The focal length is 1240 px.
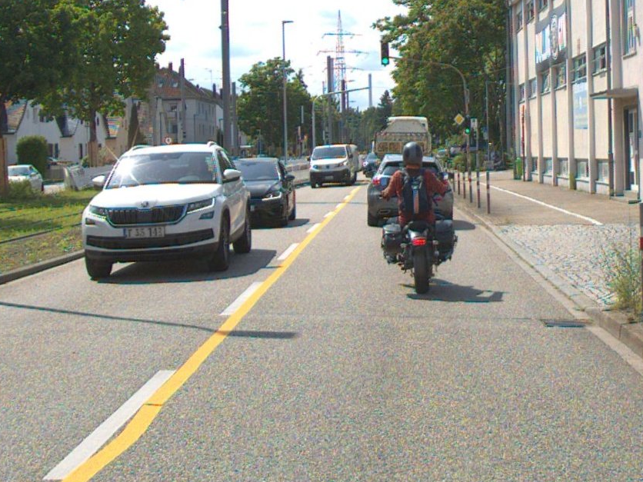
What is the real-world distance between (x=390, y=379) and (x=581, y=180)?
3258cm

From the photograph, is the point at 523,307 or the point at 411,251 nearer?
the point at 523,307

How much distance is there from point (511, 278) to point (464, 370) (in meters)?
6.74

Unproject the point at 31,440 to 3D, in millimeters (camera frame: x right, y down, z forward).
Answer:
(-1544, 1008, 6841)

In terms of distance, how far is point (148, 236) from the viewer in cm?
1636

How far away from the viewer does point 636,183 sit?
105 feet

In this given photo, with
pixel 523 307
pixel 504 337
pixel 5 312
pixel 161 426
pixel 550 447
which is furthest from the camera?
pixel 5 312

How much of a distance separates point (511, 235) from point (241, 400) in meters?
15.6

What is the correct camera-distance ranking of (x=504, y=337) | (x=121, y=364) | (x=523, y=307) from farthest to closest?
1. (x=523, y=307)
2. (x=504, y=337)
3. (x=121, y=364)

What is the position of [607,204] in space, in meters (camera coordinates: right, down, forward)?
(7.05, -0.85, 30.26)

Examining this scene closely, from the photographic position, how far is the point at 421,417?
743 cm

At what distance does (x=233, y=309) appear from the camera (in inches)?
491

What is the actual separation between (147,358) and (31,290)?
21.8 feet

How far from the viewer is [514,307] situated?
41.6 feet

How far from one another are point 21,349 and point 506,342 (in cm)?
401

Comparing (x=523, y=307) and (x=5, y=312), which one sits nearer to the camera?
(x=523, y=307)

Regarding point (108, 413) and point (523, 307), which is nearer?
point (108, 413)

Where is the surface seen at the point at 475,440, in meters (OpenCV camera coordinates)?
(0.85, 1.05, 6.89)

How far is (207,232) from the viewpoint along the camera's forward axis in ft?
54.2

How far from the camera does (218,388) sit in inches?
327

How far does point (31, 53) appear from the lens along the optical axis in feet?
157

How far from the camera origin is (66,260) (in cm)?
1943

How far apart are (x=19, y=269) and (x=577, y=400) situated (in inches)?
470
